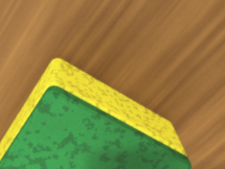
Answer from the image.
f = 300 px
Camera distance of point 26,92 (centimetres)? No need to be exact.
~14 cm.
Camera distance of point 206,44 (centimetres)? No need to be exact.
~14 cm.
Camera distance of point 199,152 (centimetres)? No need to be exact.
~17 cm.
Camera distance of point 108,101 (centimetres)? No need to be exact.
~13 cm.
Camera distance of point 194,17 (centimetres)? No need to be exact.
~13 cm.
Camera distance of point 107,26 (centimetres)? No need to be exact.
~13 cm.
